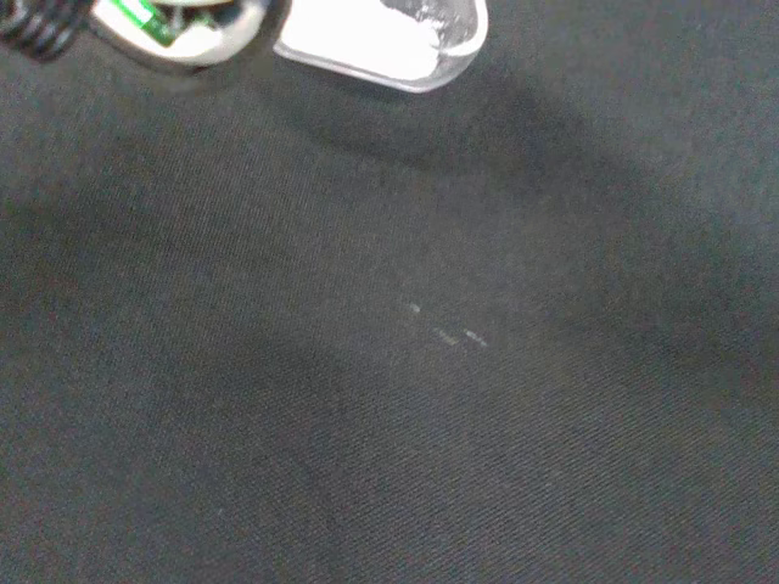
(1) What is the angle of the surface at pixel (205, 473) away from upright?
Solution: 90°.
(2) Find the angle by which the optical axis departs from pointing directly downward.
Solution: 29°.
